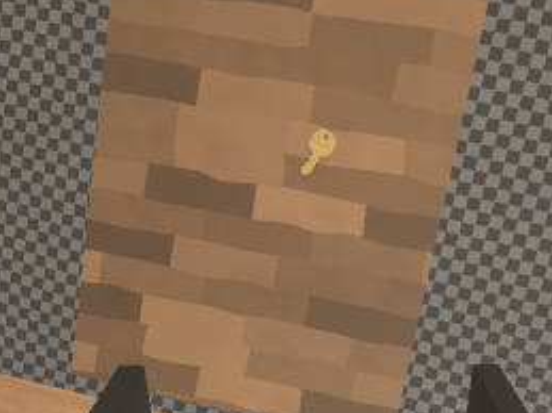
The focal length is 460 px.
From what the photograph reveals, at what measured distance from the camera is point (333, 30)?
13.31 inches

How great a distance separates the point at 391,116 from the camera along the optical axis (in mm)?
336

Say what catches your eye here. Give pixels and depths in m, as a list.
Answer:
- key (318, 147): 0.345 m

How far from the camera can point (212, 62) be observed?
35.8cm

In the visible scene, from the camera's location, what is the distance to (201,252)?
37.5 cm

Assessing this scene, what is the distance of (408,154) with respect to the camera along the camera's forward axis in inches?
13.24

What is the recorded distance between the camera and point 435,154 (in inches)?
13.09

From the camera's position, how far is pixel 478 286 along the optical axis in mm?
336

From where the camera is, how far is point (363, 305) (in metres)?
0.35
